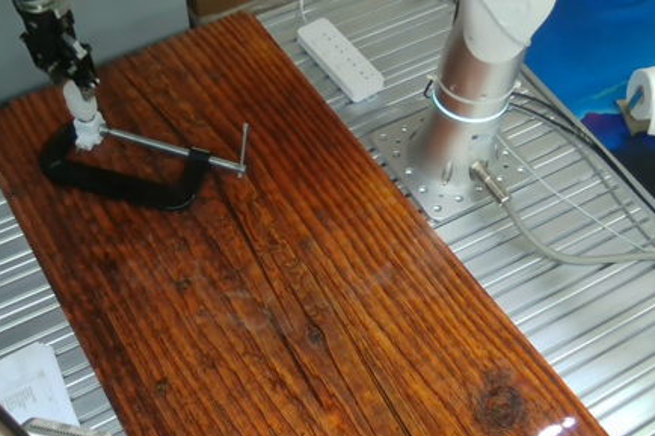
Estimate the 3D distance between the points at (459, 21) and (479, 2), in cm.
8.2
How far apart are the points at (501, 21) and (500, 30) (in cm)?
1.6
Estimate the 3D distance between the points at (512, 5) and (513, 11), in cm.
1.1
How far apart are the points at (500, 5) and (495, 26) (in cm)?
3.4
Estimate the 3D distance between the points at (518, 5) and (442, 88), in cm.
20.3
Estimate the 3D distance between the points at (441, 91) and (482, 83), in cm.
7.9
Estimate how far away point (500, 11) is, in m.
0.915
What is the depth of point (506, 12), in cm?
91.7
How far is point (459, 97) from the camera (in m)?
1.072
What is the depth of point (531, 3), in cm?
90.4
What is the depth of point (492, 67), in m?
1.006
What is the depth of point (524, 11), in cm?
91.5
